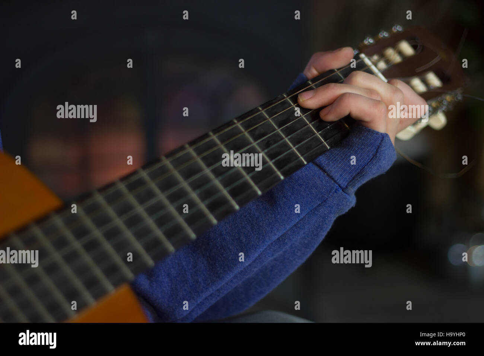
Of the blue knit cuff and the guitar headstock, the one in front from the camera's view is the blue knit cuff.
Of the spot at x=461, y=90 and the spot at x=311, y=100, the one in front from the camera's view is the spot at x=311, y=100.
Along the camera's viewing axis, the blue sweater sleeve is 53.3 cm out.
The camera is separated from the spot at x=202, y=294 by 53.6 cm.
